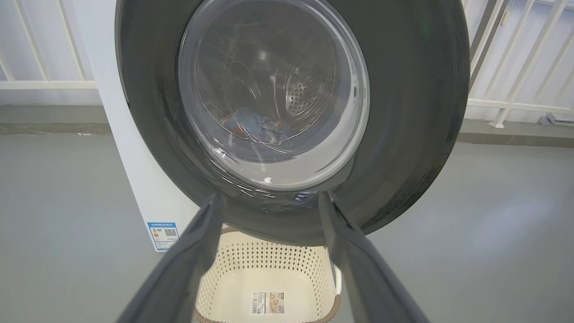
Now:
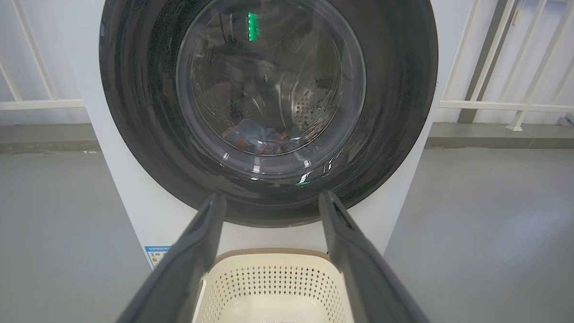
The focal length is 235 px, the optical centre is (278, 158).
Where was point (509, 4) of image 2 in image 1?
[498, 4]
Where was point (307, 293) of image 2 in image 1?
[295, 268]
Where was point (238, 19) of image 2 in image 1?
[241, 16]
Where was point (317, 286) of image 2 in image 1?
[304, 261]
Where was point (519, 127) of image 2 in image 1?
[501, 124]
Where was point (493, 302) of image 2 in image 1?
[460, 278]
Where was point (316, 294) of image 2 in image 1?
[303, 268]
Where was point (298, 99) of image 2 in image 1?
[292, 90]
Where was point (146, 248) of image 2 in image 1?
[148, 224]
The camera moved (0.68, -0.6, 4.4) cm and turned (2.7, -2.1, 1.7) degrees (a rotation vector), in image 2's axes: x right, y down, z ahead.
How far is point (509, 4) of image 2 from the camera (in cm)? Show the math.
Match in image 1: (498, 4)
Lens distortion: too large to triangulate
Estimated depth: about 104.2 cm
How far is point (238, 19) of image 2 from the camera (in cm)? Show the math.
Match in image 1: (241, 16)
Lens distortion: small
Without the rotation = (241, 16) rotated by (-2.7, 2.1, -1.7) degrees = (247, 32)
Parallax in y = 32 - 19 = 13 px
Pixels from centre = 32 - 158 = -126 px
Depth = (focal length * move down - pixels from centre * move ahead) / parallax = (235 * (-0.6) - (-126) * 4.4) / 13 = (-141 - (-554.4)) / 13 = 413.4 / 13 = 31.8 cm
